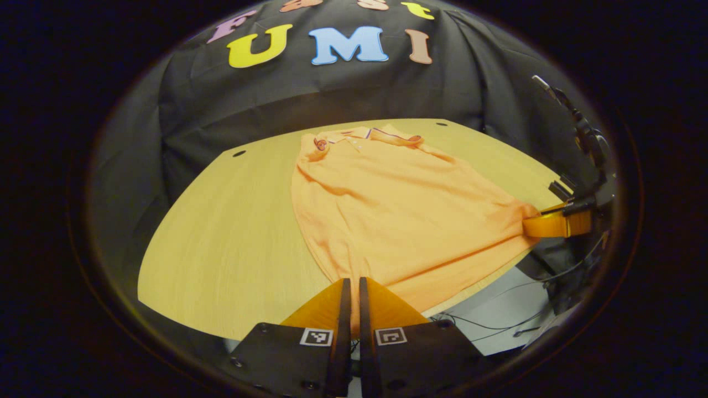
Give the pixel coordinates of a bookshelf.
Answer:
I can't find the bookshelf in this picture.
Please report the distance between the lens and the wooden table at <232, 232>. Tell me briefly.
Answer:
Looks like 0.228 metres.
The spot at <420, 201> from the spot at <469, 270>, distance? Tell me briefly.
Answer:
About 0.138 metres apart.
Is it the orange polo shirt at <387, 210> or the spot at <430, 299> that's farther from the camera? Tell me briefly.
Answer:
I think the orange polo shirt at <387, 210>.
